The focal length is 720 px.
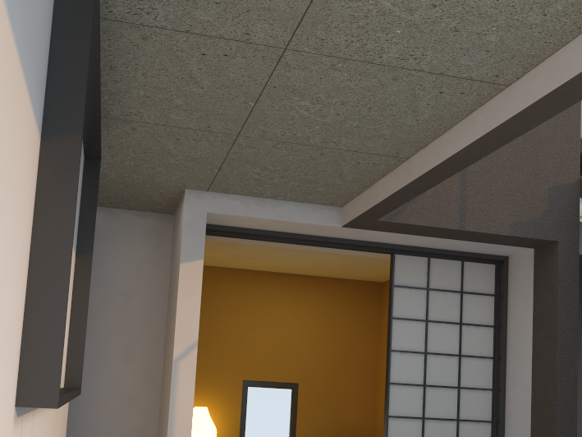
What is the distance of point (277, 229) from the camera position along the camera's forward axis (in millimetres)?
5506

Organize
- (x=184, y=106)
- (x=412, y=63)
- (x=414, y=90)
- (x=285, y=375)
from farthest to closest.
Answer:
(x=285, y=375) → (x=184, y=106) → (x=414, y=90) → (x=412, y=63)

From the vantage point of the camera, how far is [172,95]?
3504mm

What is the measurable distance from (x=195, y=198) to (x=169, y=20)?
92.7 inches

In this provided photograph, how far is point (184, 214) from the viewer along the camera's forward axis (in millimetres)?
5044

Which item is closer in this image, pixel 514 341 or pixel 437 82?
pixel 437 82

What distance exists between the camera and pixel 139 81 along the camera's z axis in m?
3.37

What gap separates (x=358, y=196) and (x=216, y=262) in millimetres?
3295

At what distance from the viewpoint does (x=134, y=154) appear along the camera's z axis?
4.39m

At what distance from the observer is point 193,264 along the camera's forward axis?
498 centimetres

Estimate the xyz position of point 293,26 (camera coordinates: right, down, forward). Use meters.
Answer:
(0.01, -0.71, 2.81)

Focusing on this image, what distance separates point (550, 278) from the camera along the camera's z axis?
5409mm

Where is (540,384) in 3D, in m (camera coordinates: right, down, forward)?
(1.86, 1.23, 5.32)

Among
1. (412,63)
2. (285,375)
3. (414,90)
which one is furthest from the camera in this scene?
(285,375)

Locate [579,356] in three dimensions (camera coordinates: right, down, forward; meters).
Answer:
(2.29, 1.09, 5.71)

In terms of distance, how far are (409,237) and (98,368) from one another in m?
2.57

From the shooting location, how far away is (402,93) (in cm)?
335

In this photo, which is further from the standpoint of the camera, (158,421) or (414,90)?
(158,421)

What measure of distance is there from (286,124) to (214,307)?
4.66m

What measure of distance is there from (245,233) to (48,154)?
11.8ft

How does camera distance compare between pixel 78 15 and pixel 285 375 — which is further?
pixel 285 375

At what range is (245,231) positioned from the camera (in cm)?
550

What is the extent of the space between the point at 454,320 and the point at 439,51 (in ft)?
11.1
